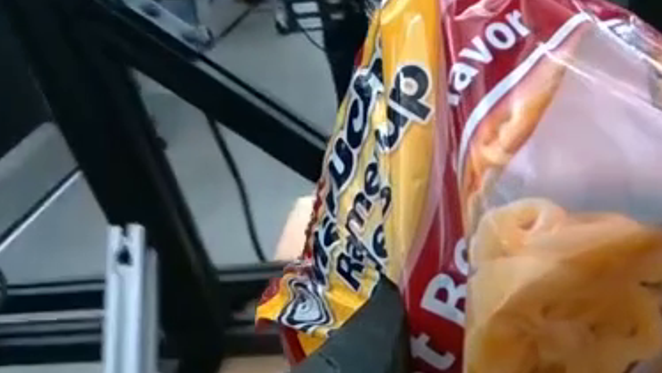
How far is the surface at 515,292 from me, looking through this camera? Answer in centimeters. About 6.8 cm.
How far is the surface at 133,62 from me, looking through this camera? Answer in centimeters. About 28.4 cm.
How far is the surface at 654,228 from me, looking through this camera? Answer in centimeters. About 6.4 cm.
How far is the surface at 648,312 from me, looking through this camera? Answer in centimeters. About 6.4 cm.
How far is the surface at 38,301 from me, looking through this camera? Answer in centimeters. About 45.6 cm.
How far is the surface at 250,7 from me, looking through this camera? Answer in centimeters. About 385.9 cm.
